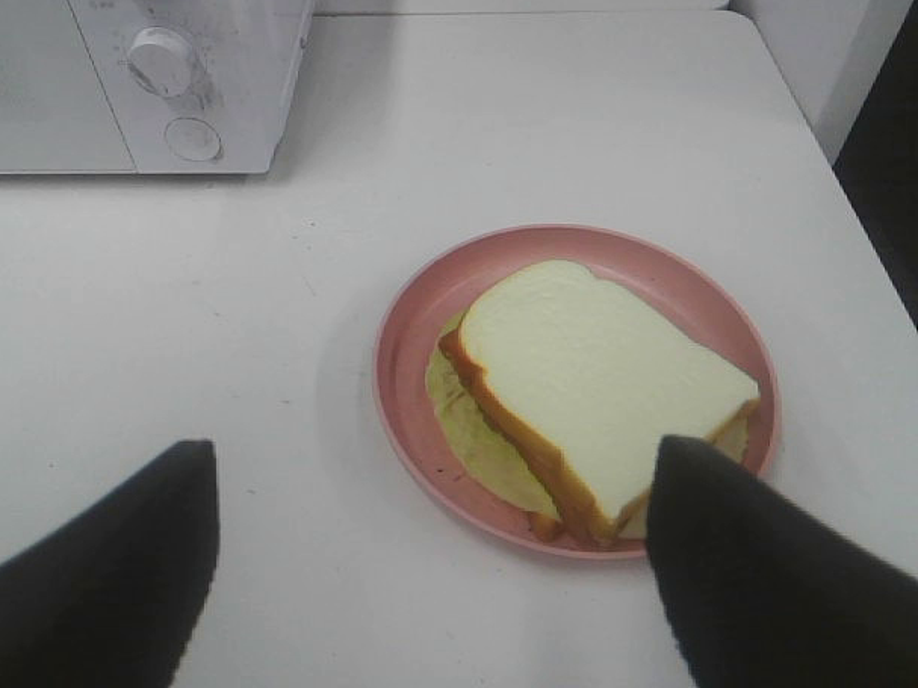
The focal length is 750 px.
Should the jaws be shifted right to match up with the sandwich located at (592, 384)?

Yes

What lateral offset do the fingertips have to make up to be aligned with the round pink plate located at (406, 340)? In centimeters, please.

About 1.0cm left.

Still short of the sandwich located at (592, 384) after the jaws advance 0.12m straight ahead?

Yes

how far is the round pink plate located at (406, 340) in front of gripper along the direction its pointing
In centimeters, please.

I'd say 28.9cm.

